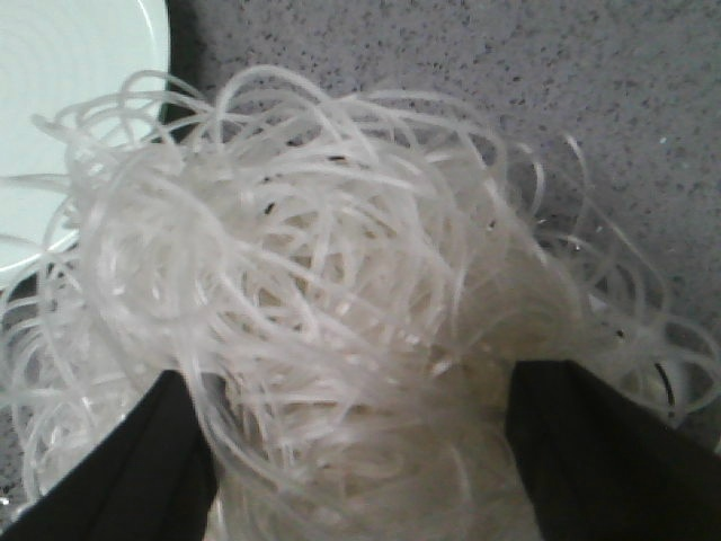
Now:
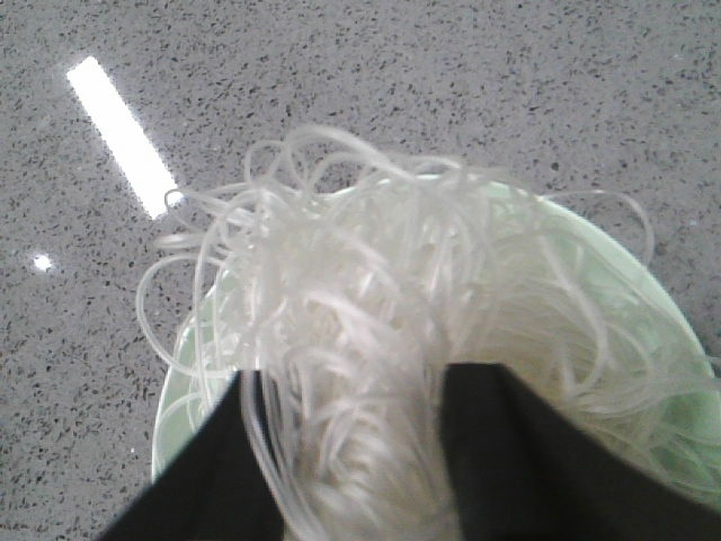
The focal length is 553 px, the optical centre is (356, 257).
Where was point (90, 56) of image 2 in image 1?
out of view
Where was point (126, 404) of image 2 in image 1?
out of view
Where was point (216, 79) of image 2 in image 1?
out of view
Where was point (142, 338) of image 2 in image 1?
out of view
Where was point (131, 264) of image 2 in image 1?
out of view
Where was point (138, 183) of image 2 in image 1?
out of view
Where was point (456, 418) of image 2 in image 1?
on the gripper
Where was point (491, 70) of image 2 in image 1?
out of view
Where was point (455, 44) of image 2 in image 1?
out of view
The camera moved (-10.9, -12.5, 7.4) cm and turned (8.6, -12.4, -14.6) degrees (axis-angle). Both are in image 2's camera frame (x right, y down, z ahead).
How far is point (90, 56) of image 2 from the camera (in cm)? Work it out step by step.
In image 1: out of view, so can't triangulate
Depth by eye ≈ 29.8 cm
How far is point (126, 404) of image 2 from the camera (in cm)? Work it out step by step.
In image 1: out of view, so can't triangulate
Depth by eye ≈ 22.6 cm
